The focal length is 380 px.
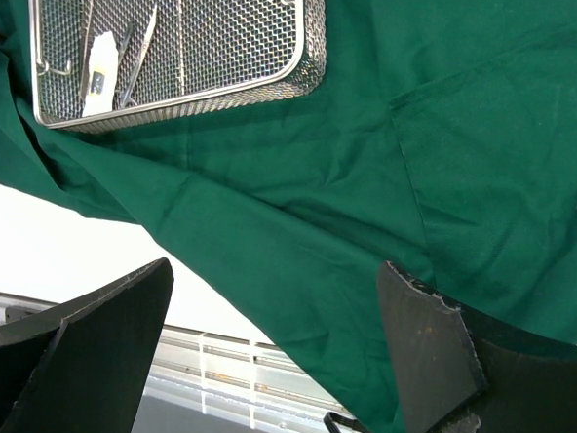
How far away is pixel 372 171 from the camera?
32.6 cm

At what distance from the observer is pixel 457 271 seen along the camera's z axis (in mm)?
286

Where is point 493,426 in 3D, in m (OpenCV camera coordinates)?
(0.036, 0.037, 0.065)

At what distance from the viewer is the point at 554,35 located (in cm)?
26.1

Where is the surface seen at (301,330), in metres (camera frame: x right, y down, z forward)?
(0.012, 0.108, 0.359)

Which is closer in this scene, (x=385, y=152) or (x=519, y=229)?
(x=519, y=229)

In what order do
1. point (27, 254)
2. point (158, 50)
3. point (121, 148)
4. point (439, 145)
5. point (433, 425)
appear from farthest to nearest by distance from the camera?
point (27, 254) > point (121, 148) > point (158, 50) > point (439, 145) > point (433, 425)

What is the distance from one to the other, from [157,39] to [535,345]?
0.468 meters

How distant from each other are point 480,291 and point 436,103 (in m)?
0.147

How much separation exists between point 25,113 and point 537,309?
597 millimetres

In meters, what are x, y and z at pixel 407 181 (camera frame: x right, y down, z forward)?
(0.098, -0.028, 0.312)

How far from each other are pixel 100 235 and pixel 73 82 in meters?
0.195

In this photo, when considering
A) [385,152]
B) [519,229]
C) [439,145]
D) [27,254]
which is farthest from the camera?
[27,254]

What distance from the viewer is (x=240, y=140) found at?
0.389 meters

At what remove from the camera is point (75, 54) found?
0.479 meters

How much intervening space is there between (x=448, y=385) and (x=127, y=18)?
510mm

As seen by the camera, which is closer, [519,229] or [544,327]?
[544,327]

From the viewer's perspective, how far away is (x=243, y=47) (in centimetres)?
37.8

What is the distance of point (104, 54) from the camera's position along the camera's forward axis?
464mm

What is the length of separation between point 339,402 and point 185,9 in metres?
0.423

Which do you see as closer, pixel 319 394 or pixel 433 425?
pixel 433 425

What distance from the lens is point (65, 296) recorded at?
54.9 cm

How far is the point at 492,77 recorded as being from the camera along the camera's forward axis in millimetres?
280
